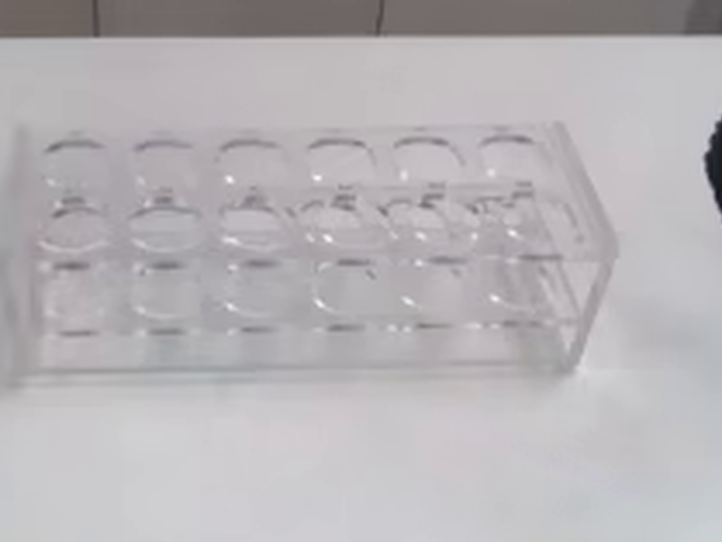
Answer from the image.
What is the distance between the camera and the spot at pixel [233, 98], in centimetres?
60.2 centimetres

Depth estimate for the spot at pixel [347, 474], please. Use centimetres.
44.6 centimetres

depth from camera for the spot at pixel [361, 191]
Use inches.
18.1 inches

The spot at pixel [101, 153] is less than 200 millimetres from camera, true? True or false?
false

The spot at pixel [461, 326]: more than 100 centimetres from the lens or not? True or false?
false

